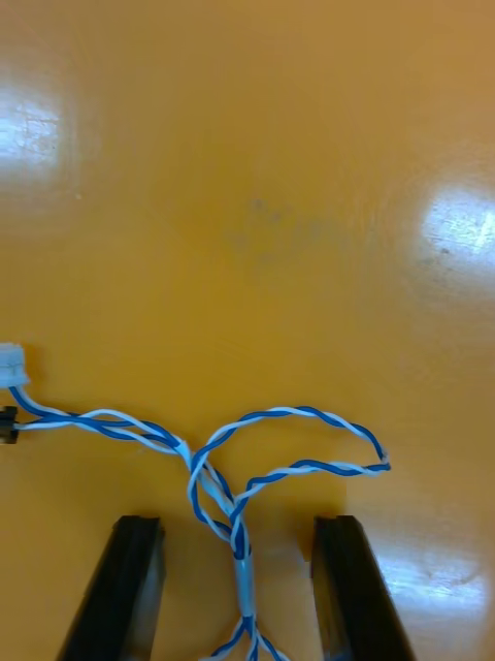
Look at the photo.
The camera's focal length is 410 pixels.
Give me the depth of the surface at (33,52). approximately 3.1 in
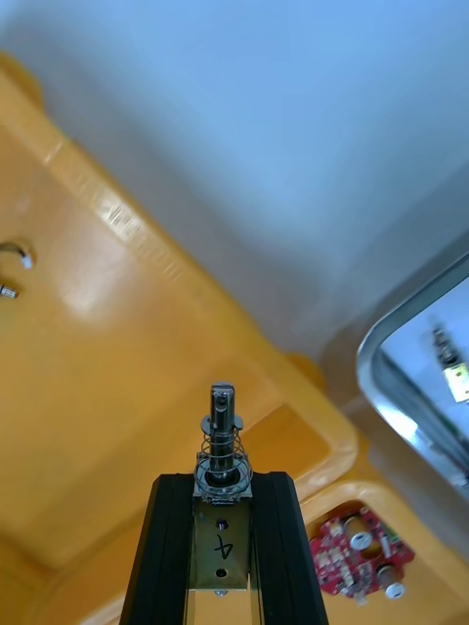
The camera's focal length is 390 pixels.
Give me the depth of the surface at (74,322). approximately 10.3 in
